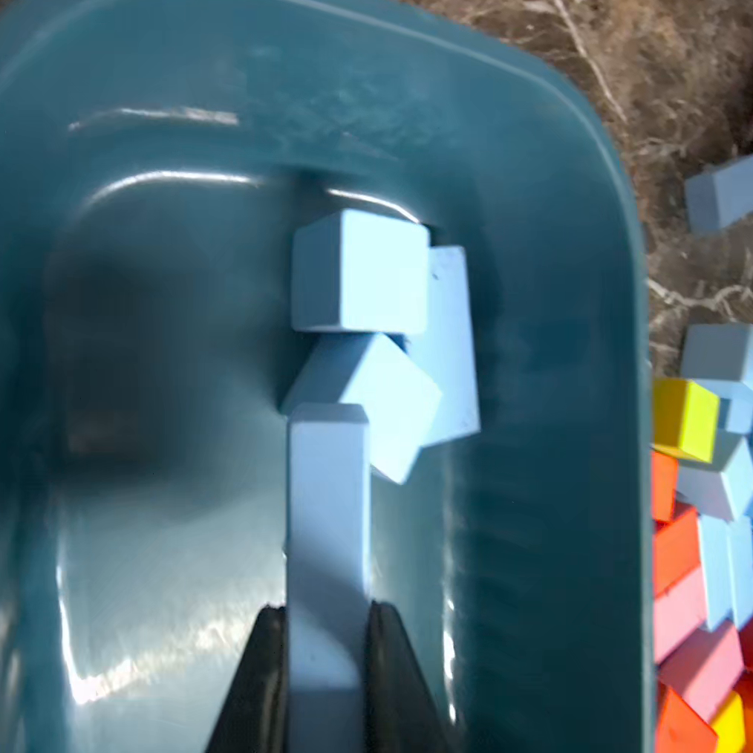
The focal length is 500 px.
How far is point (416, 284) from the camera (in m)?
0.14
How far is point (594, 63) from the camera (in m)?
0.24
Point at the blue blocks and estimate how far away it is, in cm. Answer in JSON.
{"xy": [362, 270], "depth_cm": 13.4}
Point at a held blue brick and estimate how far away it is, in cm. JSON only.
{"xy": [330, 513], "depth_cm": 8.7}
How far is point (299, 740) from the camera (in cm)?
8.1
